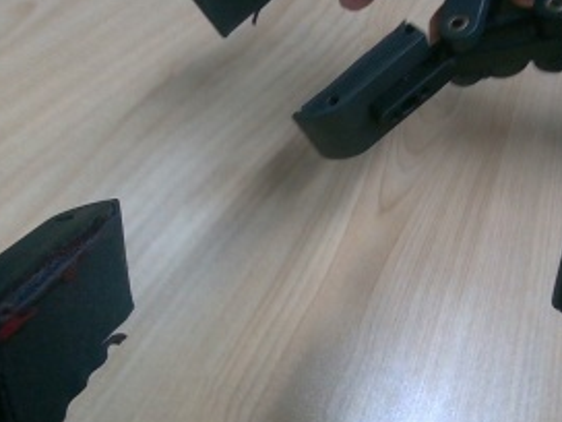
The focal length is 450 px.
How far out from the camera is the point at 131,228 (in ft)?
0.592

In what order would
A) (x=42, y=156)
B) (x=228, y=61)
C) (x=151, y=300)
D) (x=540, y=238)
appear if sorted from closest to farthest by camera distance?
(x=151, y=300), (x=42, y=156), (x=540, y=238), (x=228, y=61)

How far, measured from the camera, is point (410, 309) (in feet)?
0.594

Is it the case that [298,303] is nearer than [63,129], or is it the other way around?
[298,303]

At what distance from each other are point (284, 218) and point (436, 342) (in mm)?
80

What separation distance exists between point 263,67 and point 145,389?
18.2 cm

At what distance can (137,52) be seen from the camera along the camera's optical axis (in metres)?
0.245

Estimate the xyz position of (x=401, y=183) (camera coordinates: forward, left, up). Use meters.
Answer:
(0.223, -0.061, 0.014)

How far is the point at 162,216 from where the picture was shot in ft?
0.612

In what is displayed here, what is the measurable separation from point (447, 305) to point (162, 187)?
13.1 centimetres

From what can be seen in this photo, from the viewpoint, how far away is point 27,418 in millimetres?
64

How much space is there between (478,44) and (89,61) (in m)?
0.195

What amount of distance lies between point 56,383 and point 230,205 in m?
0.130

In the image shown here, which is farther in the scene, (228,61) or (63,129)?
(228,61)

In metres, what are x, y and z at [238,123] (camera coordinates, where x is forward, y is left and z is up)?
(0.227, 0.021, 0.044)

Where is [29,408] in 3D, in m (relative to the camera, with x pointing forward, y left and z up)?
(0.064, 0.035, -0.027)

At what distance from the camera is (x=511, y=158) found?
0.824ft

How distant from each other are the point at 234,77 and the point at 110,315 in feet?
0.619

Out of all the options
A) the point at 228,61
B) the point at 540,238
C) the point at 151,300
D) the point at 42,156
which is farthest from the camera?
the point at 228,61

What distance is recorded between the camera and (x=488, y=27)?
0.116m

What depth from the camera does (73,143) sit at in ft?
0.658

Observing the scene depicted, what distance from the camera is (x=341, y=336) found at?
0.554 feet

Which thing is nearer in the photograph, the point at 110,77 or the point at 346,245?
the point at 346,245
